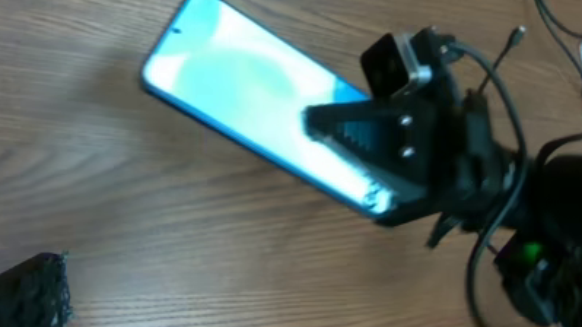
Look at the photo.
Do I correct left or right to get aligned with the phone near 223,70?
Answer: left
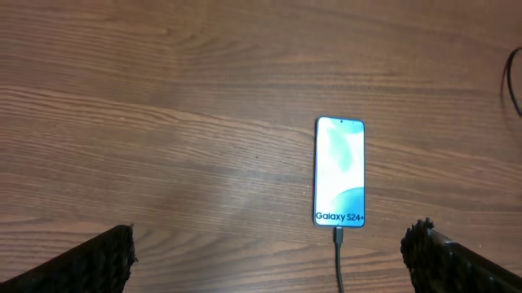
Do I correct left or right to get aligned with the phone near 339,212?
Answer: right
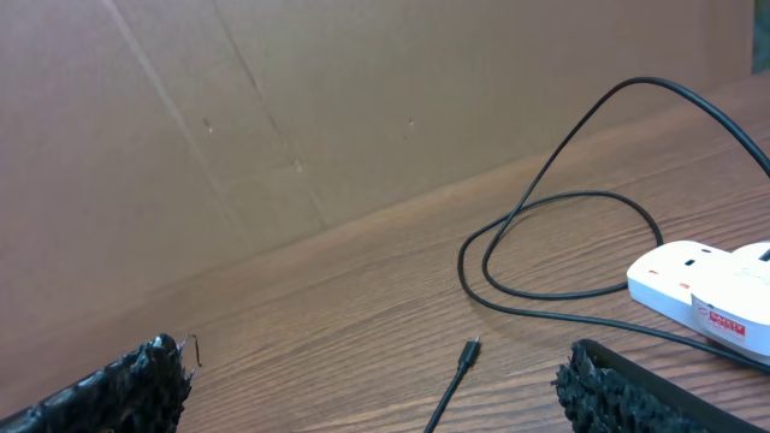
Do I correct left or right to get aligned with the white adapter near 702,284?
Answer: right
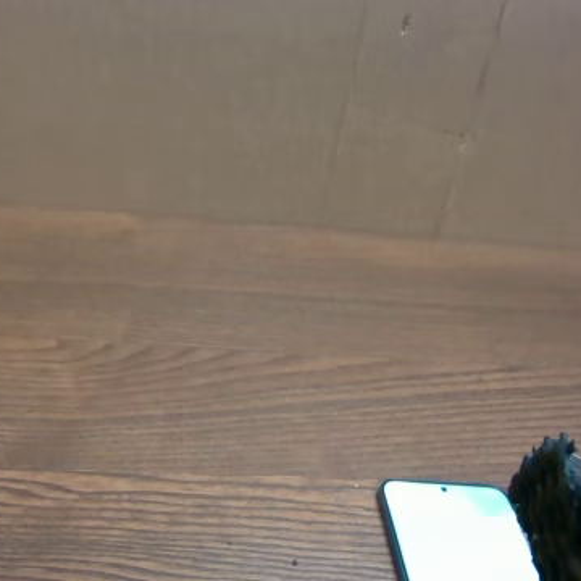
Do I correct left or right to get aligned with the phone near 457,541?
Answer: right
